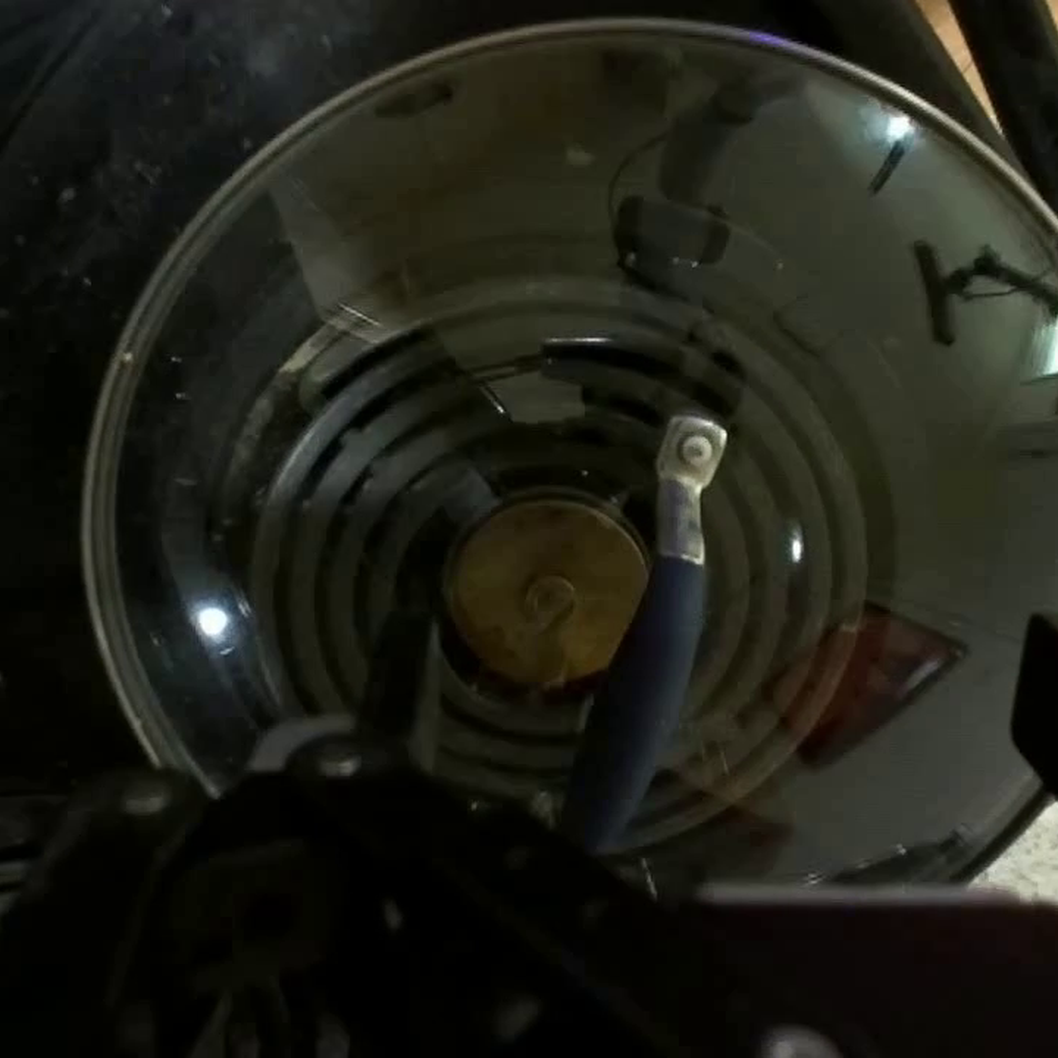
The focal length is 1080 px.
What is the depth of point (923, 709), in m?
0.348
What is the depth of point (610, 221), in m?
0.289
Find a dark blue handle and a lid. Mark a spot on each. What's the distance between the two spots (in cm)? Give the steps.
Dark blue handle: pixel (635, 714), depth ~ 23.5 cm
Lid: pixel (614, 225), depth ~ 28.9 cm
Difference across the image ~ 12.2 cm
Depth difference = 28.9 - 23.5 = 5.4 cm
Straight-line distance = sqrt(difference across the image**2 + depth difference**2) = sqrt(12.2**2 + 5.4**2) = 13.3 cm
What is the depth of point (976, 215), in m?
0.282
